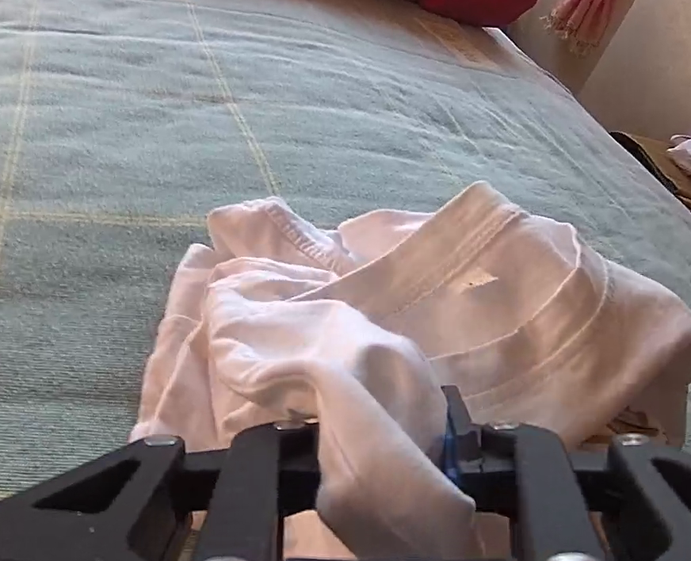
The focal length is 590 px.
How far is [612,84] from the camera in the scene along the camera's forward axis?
182.6 centimetres

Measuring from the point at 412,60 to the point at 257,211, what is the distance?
0.476m

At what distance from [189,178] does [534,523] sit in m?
0.310

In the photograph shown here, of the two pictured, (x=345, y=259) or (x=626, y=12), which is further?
(x=626, y=12)

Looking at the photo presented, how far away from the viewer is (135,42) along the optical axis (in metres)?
0.458

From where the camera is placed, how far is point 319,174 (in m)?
0.390

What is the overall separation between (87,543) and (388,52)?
0.661 m

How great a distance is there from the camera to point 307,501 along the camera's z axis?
9.7 cm

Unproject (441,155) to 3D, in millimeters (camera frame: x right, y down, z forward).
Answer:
(80, -105, 484)

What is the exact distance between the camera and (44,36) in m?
0.417

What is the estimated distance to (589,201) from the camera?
1.800 feet

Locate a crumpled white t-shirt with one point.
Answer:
[437, 311]

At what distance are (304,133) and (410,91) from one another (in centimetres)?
18.9

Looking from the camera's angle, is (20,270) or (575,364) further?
(20,270)

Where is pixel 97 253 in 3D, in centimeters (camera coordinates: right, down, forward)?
(-12.2, -1.3, 27.4)

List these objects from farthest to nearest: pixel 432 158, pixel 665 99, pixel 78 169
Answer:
pixel 665 99 → pixel 432 158 → pixel 78 169

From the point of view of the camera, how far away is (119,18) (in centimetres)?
48.3

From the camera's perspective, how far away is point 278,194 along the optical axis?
14.16 inches
